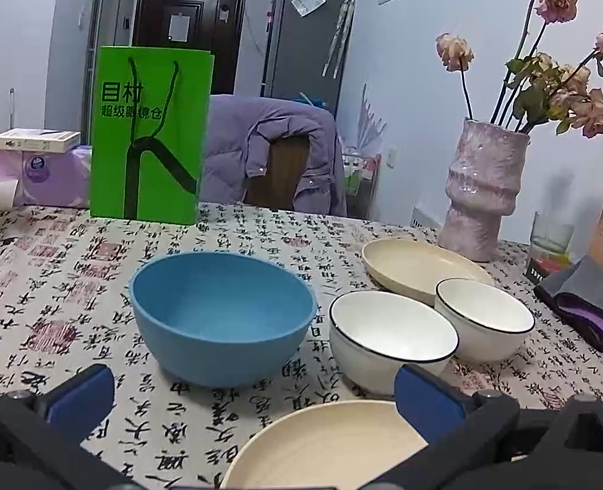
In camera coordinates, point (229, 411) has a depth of 32 cm.
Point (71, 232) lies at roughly 57 cm from the camera.
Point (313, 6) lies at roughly 288 cm from the camera.
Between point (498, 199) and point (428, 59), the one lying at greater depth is point (428, 59).
